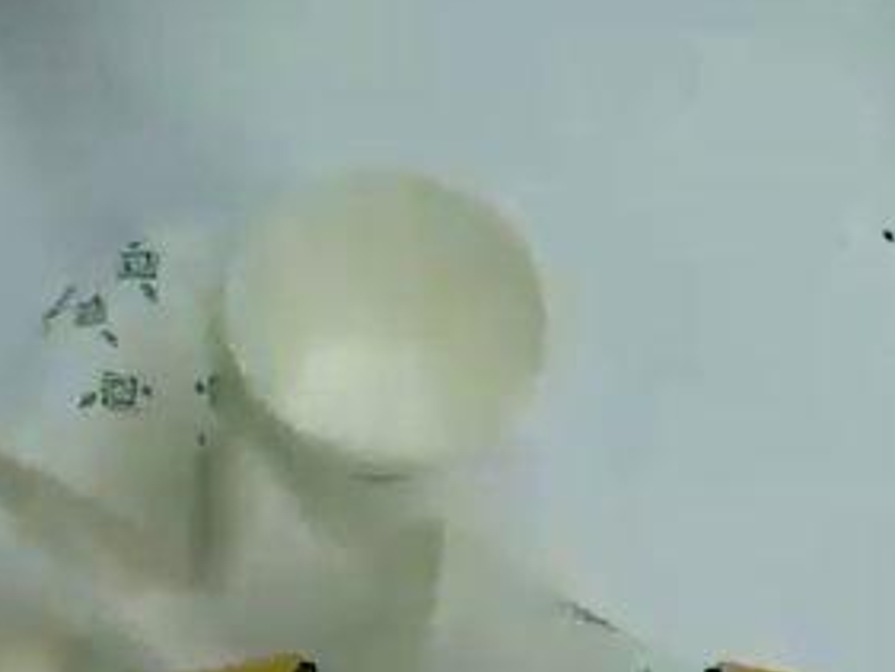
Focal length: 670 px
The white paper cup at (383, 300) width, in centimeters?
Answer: 7 cm
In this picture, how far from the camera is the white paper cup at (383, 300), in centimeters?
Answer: 15 cm
